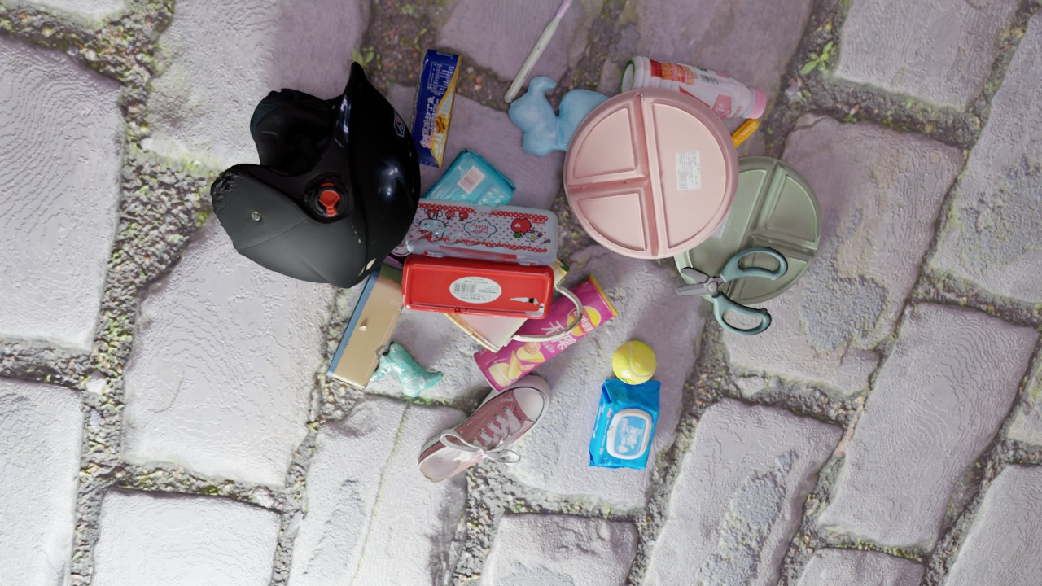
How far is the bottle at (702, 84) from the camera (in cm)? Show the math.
Edge pixels: (624, 69), (765, 108)
Actual size parallel to the image plane: about 19.9 cm
Apparent size = sqrt((765 - 624)^2 + (108 - 69)^2) = 146 px
Focal length: about 750 px
Depth = focal length * actual size / apparent size = 750 * 19.9 / 146 = 102.2 cm
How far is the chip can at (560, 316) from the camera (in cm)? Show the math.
Edge pixels: (483, 375), (605, 294)
Actual size parallel to the image plane: about 21.4 cm
Apparent size = sqrt((605 - 483)^2 + (375 - 294)^2) = 146 px
Depth = focal length * actual size / apparent size = 750 * 21.4 / 146 = 109.9 cm
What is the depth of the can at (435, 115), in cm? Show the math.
Edge pixels: (443, 53), (423, 165)
Actual size parallel to the image plane: about 14.9 cm
Apparent size = sqrt((443 - 423)^2 + (165 - 53)^2) = 114 px
Depth = focal length * actual size / apparent size = 750 * 14.9 / 114 = 98.0 cm
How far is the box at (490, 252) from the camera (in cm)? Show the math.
Edge pixels: (406, 259), (556, 259)
Actual size parallel to the image plane: about 19.9 cm
Apparent size = 556 - 406 = 150 px
Depth = focal length * actual size / apparent size = 750 * 19.9 / 150 = 99.5 cm
